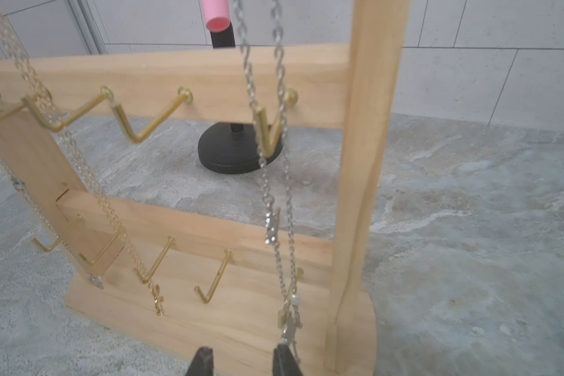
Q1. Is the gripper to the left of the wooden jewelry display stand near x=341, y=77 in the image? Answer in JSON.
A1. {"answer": true}

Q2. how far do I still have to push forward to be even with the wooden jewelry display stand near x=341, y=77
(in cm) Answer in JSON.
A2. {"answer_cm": 2.8}

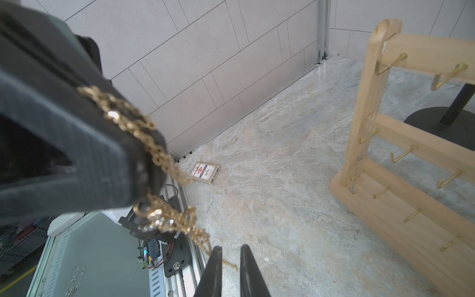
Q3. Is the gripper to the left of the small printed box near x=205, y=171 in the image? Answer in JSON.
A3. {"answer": false}

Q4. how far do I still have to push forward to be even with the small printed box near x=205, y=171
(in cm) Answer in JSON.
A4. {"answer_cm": 39.4}

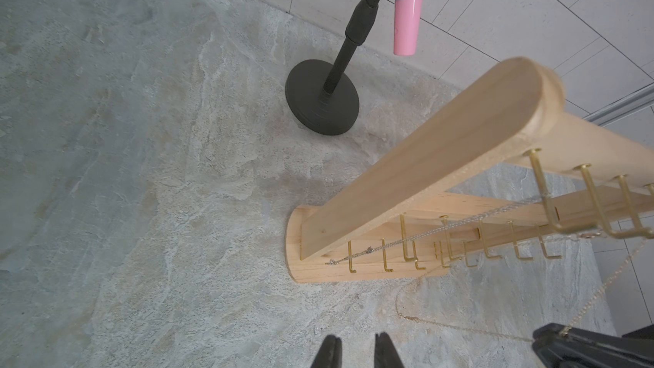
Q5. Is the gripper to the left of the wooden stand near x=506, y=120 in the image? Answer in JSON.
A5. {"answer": true}

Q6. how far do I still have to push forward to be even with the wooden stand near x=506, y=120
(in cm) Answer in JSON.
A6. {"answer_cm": 2.0}

